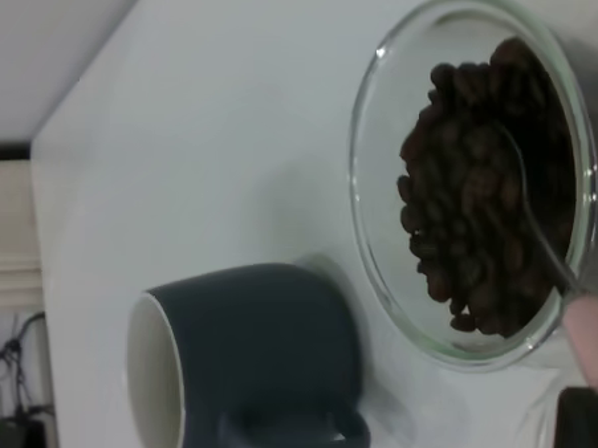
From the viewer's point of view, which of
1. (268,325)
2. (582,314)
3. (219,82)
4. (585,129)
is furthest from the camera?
(219,82)

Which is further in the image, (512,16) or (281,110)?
(281,110)

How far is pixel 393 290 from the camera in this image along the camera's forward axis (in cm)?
22.2

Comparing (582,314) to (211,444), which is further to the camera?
(211,444)

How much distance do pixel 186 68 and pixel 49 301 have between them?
0.463 meters

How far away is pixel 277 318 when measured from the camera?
1.143 feet

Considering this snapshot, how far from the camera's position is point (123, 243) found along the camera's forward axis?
0.661m

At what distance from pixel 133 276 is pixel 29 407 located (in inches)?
33.61

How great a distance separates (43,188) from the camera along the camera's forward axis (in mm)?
887

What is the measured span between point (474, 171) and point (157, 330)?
0.679 ft

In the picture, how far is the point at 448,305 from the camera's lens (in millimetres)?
215

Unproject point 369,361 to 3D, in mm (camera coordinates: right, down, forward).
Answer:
(32, 62, 364)

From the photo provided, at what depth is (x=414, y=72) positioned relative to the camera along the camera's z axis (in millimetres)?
217

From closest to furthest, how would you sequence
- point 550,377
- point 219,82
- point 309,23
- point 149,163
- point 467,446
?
point 550,377 < point 467,446 < point 309,23 < point 219,82 < point 149,163

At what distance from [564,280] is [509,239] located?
2.4 cm

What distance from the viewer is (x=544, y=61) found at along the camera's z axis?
0.166 meters

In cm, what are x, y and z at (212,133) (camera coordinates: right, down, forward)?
(-5.3, -5.6, 49.6)

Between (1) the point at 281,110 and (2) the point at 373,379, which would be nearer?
(2) the point at 373,379

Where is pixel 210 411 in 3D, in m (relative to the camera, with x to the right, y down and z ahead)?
(-0.035, 0.075, 0.323)

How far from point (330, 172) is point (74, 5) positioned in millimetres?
312

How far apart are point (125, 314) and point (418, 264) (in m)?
0.482

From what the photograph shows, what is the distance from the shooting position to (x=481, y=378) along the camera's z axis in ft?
0.987

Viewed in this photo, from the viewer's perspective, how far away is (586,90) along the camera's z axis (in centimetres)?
16.7
